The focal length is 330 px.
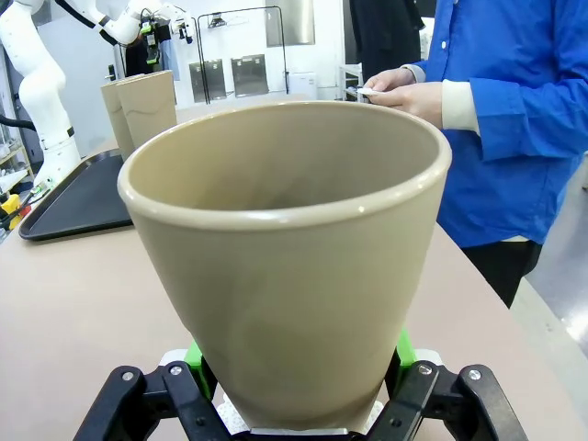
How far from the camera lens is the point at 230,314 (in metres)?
0.07

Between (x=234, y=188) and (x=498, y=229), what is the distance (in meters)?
0.51

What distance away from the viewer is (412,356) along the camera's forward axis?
103 mm

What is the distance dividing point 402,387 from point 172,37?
102.2cm

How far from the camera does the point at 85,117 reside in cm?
349.8

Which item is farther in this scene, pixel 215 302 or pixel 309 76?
pixel 309 76

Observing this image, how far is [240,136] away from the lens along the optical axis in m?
0.11

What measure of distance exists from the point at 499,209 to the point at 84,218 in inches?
24.06

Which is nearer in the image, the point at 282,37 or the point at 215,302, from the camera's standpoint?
the point at 215,302

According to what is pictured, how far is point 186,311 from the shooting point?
74mm

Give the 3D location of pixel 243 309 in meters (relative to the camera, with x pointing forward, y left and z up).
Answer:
(0.065, 0.011, -0.016)

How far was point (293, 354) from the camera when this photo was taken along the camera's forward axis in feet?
0.24

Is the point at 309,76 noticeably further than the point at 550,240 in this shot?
Yes

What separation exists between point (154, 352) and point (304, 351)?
0.19 meters

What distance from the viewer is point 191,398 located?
0.272ft

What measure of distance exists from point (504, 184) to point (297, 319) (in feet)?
1.62

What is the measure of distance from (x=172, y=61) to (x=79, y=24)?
1413mm

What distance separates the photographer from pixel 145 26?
696mm

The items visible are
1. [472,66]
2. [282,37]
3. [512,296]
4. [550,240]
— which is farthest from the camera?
[282,37]

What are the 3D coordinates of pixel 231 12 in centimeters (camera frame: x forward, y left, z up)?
(328.1, 78.8, 254.3)

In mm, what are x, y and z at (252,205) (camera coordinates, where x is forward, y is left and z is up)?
(121, 17, 9)

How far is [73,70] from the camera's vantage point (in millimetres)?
3135

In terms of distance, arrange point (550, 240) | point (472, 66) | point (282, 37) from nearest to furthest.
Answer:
point (472, 66), point (550, 240), point (282, 37)
